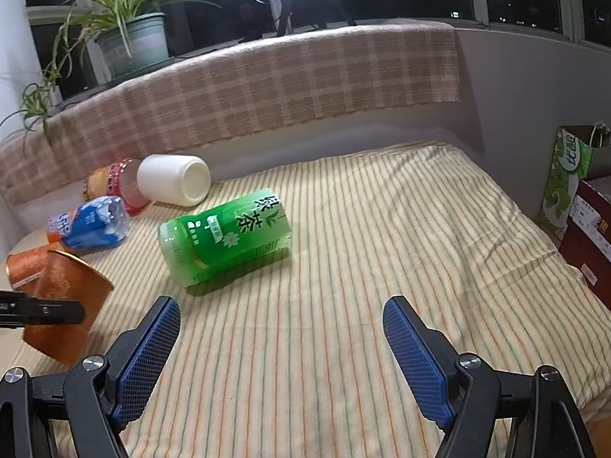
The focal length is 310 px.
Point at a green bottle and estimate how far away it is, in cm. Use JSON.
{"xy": [250, 226], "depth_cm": 27.3}
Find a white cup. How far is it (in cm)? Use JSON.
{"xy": [176, 179], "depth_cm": 38.3}
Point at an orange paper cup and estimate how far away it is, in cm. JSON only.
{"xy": [67, 278], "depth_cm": 19.4}
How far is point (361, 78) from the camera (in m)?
0.40
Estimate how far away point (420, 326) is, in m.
0.09
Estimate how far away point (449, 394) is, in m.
0.06
